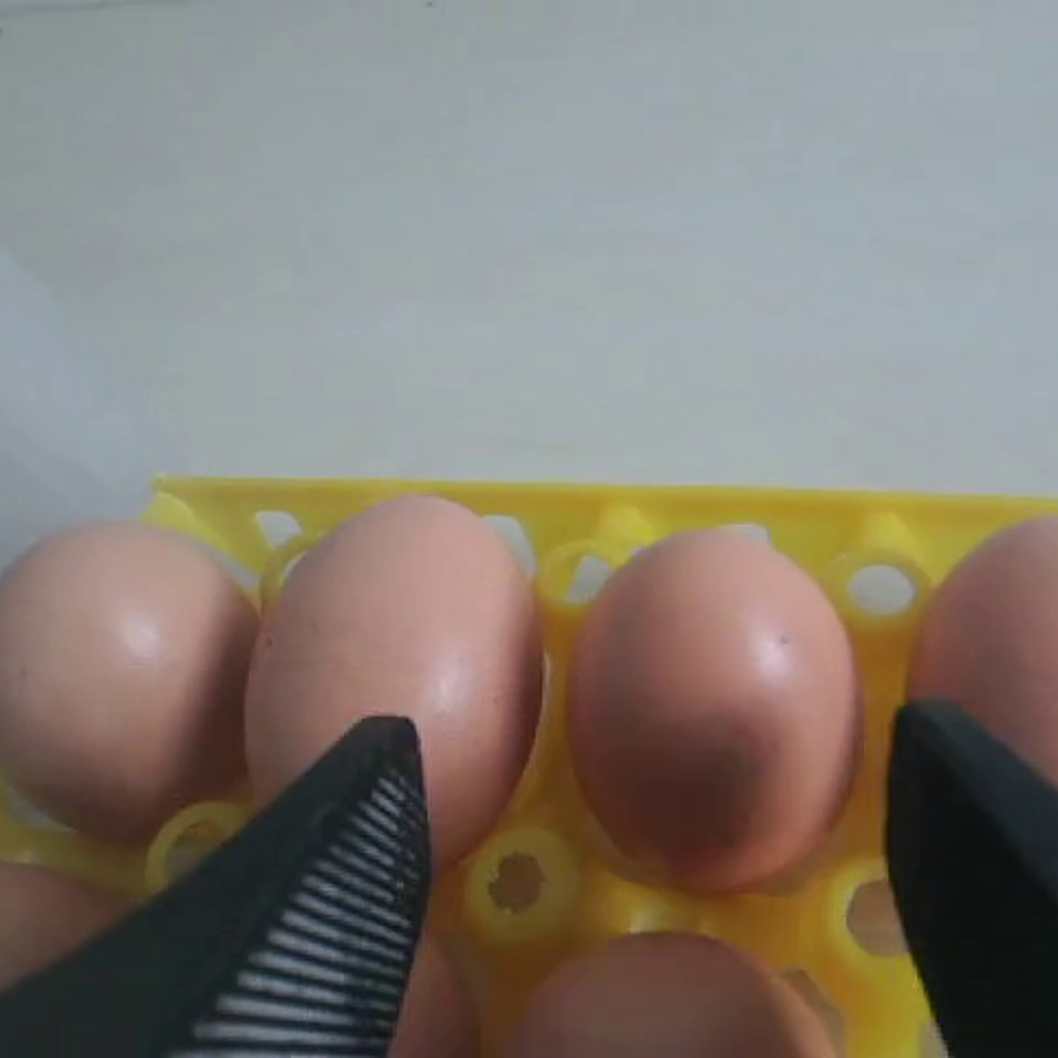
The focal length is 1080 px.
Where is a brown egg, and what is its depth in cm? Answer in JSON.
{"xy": [715, 704], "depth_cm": 13.3}
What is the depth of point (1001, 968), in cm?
8.9
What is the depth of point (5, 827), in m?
0.17
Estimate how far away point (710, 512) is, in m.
0.20
